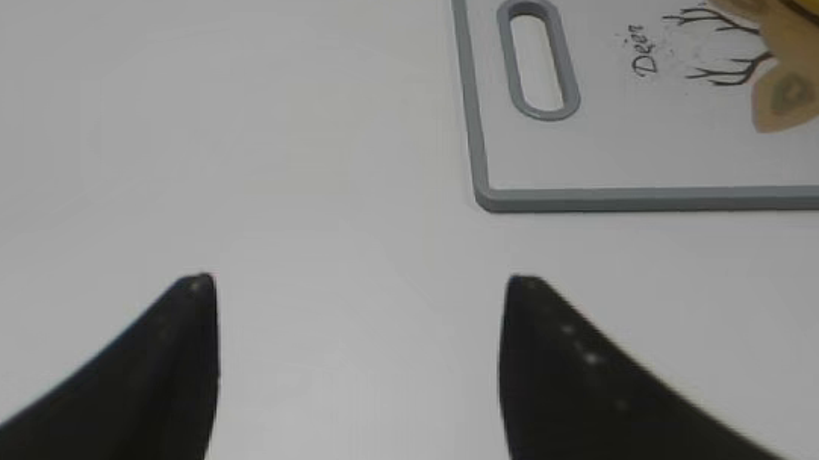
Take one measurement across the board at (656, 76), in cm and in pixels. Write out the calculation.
Real size ≈ 19.0 cm
Opposite edges: (462, 85), (788, 71)
Size in pixels = √((788 − 462)² + (85 − 71)²) = 326 px
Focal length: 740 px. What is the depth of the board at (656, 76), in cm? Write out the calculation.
Distance from the camera = focal length × real size / size in pixels = 740 × 19.0 / 326 = 43.1 cm
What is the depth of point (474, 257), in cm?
38.3
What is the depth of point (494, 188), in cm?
40.2
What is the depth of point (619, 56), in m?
0.460
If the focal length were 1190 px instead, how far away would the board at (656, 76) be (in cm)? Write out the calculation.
Distance from the camera = focal length × real size / size in pixels = 1190 × 19.0 / 326 = 69.4 cm
